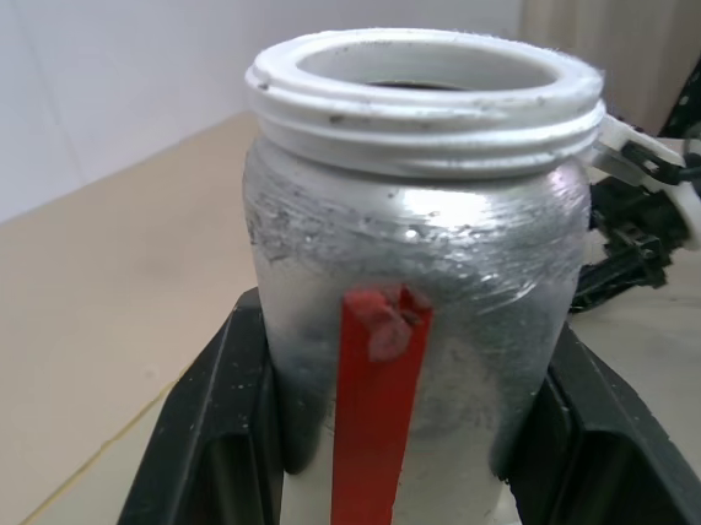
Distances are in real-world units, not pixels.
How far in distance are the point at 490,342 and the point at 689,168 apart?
0.277m

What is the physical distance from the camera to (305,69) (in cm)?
6.3

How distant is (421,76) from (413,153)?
0.026m

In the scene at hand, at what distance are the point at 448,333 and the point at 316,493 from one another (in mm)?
35

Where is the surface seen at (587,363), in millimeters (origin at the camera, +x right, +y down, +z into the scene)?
(34, 15, 69)

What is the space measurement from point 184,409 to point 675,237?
1.010 ft

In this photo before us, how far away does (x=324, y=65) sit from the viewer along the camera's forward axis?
0.066m

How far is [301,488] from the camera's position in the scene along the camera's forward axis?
74 mm

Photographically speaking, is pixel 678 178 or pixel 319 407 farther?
pixel 678 178

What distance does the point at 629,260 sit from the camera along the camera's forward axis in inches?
11.54

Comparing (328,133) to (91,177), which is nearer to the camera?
(328,133)

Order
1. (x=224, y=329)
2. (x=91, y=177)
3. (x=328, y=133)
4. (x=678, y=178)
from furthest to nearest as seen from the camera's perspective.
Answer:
(x=91, y=177) → (x=678, y=178) → (x=224, y=329) → (x=328, y=133)

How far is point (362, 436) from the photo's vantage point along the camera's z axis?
0.200ft

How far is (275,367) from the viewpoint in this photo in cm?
6.7

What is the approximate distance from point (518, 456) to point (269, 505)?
0.037 meters

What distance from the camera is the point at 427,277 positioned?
54mm

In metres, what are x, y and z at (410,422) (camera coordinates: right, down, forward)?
(0.008, 0.020, 0.061)

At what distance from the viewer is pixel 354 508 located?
0.222ft

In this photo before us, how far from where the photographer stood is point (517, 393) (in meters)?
0.063

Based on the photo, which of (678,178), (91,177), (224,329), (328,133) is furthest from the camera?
(91,177)

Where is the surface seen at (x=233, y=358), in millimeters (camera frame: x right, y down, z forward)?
(-16, 14, 67)

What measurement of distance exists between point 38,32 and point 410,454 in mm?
663

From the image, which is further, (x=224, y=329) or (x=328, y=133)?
(x=224, y=329)
